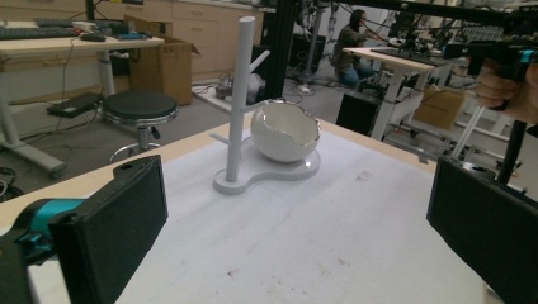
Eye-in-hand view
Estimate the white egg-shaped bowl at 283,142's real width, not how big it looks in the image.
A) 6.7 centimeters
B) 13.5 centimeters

B)

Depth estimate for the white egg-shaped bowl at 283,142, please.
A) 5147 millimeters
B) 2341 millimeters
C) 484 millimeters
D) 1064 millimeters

C)

